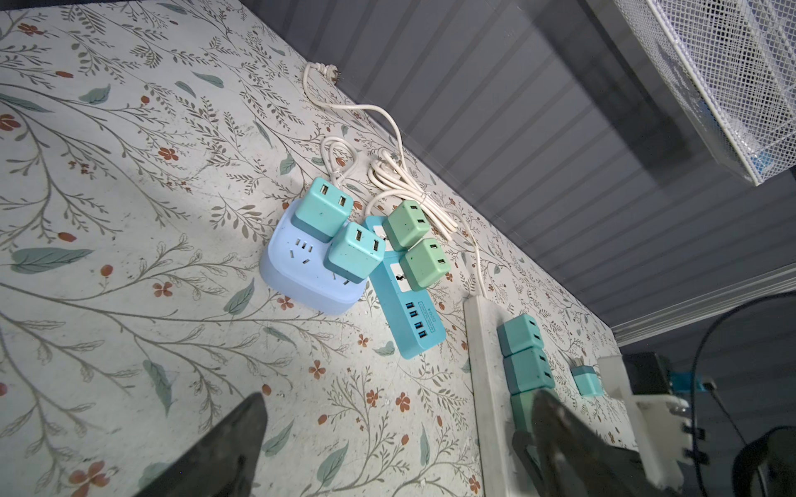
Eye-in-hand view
Question: Determine whether the pale blue socket block at (518, 332) must move left or right to become horizontally centred in the image.
[a] right [b] left
Answer: b

Question: To keep away from the blue power strip at (407, 306), should the gripper head left or head right?
[a] left [b] right
Answer: a

Question: To place the white power strip at (507, 480) at the teal cube plug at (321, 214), which direction across the image would it travel, left or right?
[a] left [b] right
Answer: a

Question: robot gripper, avoid the white power strip at (507, 480): which vertical image direction?
[a] up [b] down
Answer: a

Question: In the picture, does the path from the teal cube plug to the white power strip at (507, 480) go down or up?
[a] up [b] down
Answer: b

Question: The pale blue socket block at (518, 332) won't move. To reach it, does the teal cube plug go up or down in the image?
[a] down [b] up
Answer: a

